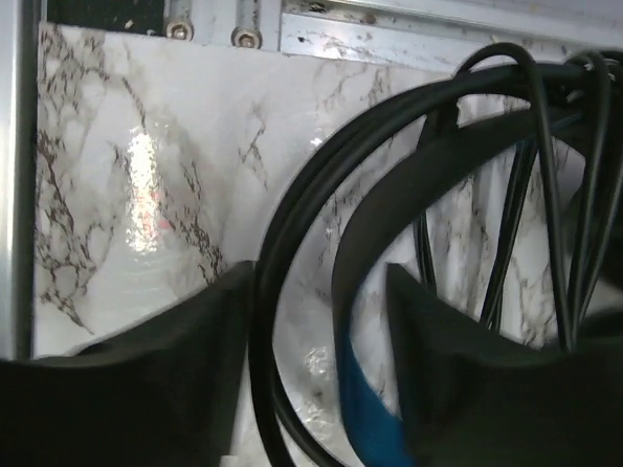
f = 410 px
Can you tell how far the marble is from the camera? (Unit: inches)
6.5
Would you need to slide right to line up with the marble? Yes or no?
no
